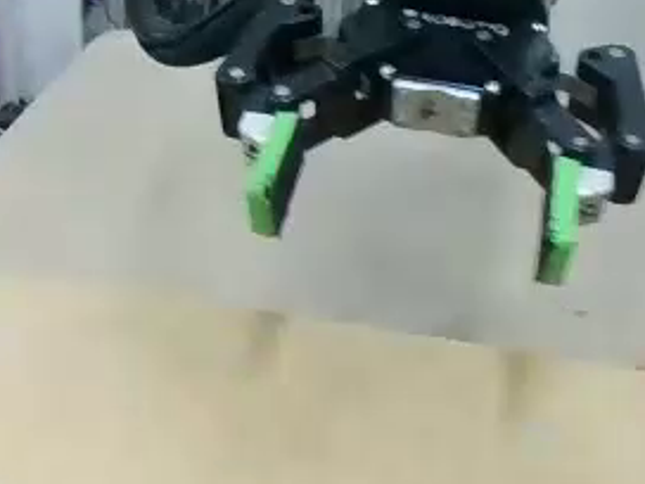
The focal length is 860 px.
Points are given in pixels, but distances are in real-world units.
Operator: Can you estimate how far the point at (269, 373) is from the point at (480, 91)? A rough figure will do. Reply in plain English.
Robot: Around 13 cm, point to point.
Operator: The point at (148, 409) — depth? A rough figure will do. Reply in plain English.
Robot: I'd say 28 cm.
Operator: Estimate the distance from the camera to the point at (96, 402). A rough figure will do. Reply in plain English.
Robot: 28 cm.
Operator: Measure how far the point at (24, 378) and the point at (5, 423) are from each other. A rough figure will do. Reply in plain English.
Robot: 2 cm or so.
